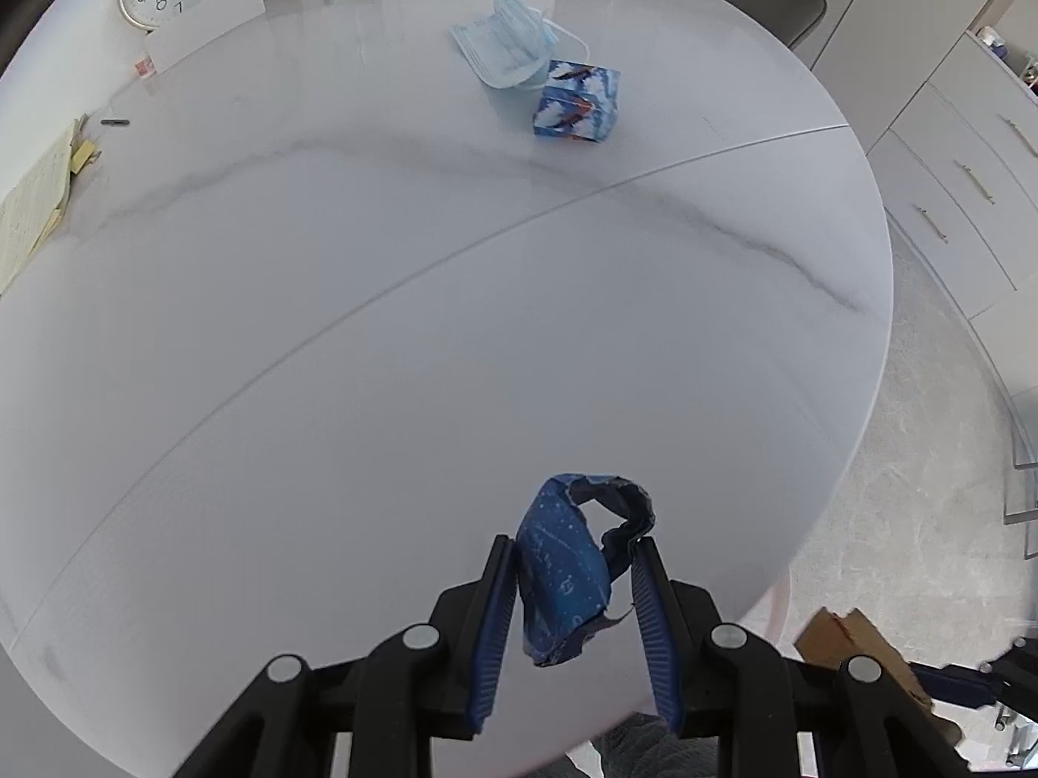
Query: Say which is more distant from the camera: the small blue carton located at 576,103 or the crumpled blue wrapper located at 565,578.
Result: the small blue carton
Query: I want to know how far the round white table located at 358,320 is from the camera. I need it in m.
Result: 0.214m
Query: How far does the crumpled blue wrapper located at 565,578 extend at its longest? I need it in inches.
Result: 2.1in
